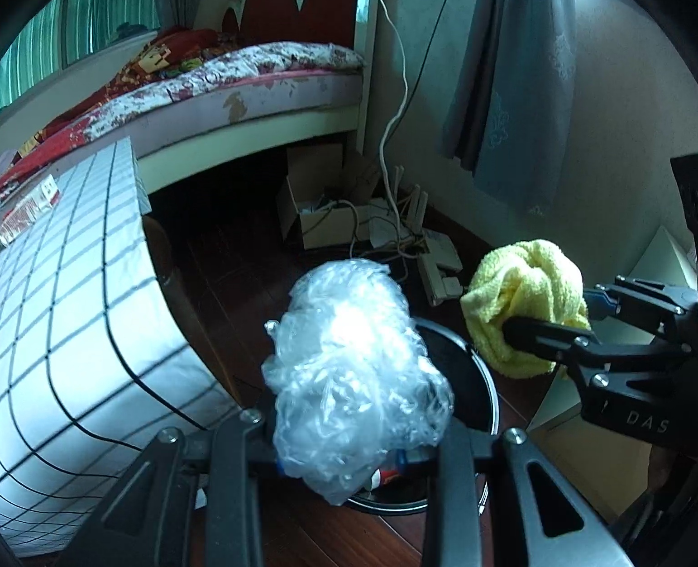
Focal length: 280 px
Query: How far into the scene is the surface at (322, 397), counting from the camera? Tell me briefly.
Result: About 0.069 m.
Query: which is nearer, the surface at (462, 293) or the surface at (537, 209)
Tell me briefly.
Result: Closer: the surface at (537, 209)
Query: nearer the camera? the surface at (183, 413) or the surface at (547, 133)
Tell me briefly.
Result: Pretty sure it's the surface at (183, 413).
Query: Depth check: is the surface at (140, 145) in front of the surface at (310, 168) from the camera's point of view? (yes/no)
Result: Yes.
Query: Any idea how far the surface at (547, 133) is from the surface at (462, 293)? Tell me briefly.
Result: Looks like 0.432 m.
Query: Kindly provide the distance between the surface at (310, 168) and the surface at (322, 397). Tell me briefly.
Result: It's about 0.901 m.
